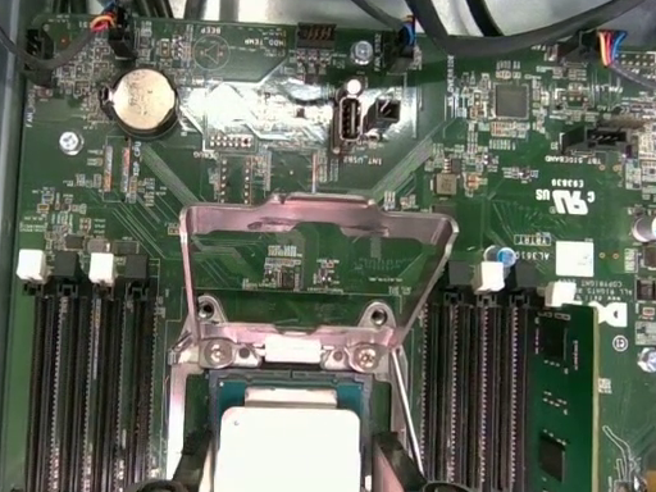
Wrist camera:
Across, is the coin battery at (144, 99) bigger than 2 inches? Return a boolean.
False
Tell me the distance from the camera to the motherboard at (278, 142). (Unit: inches)
6.6 inches
please estimate depth for the green memory stick at (566, 400)
(Unit: inches)
5.7 inches
Find the distance between the coin battery at (144, 99) and the green memory stick at (566, 400). (Unit: inches)
6.1 inches
